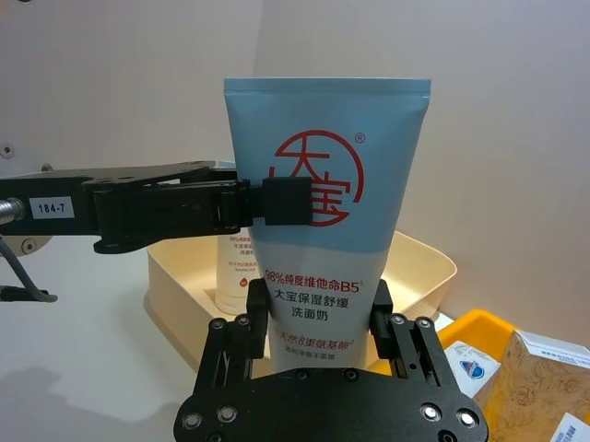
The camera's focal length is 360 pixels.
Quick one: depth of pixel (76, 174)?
approx. 5.8 inches
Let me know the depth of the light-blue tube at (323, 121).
approx. 5.4 inches
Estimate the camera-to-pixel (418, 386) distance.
approx. 4.5 inches
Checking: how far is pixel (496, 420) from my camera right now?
approx. 12.2 inches
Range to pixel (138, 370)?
approx. 12.9 inches
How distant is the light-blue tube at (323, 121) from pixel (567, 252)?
approx. 15.6 inches
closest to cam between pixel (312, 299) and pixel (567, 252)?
pixel (312, 299)
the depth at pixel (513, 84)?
approx. 16.4 inches
